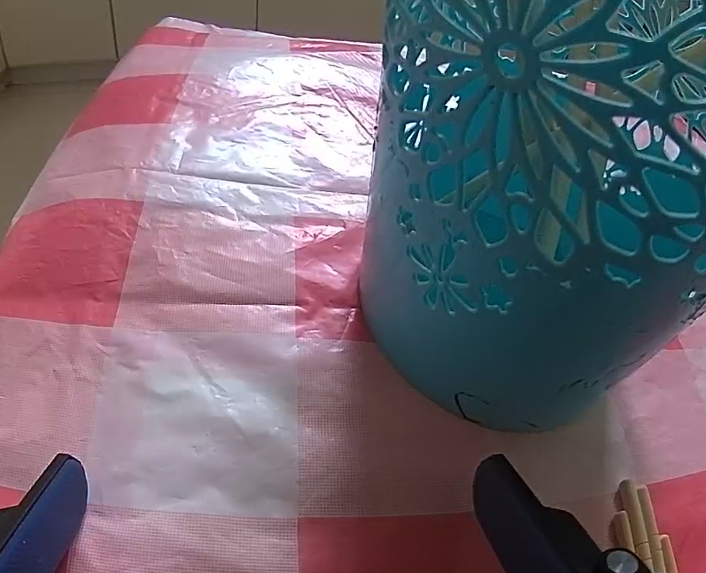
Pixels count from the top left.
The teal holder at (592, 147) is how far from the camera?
~2.7 inches.

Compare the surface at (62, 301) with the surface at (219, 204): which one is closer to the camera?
The surface at (62, 301).

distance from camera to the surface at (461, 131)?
~3.4 inches.

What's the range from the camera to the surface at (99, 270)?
~5.8 inches.

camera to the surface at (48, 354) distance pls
~4.8 inches.

